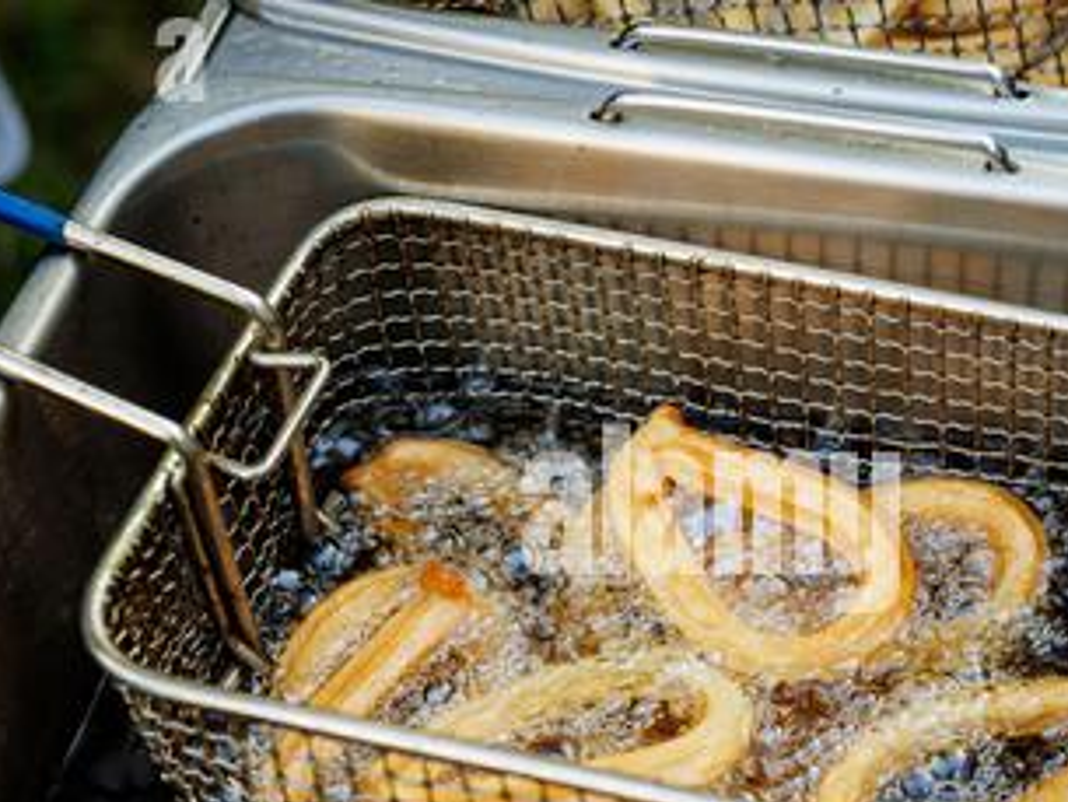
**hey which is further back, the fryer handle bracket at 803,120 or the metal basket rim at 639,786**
The fryer handle bracket is farther.

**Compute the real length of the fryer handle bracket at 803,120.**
It comes to about 0.095 m.

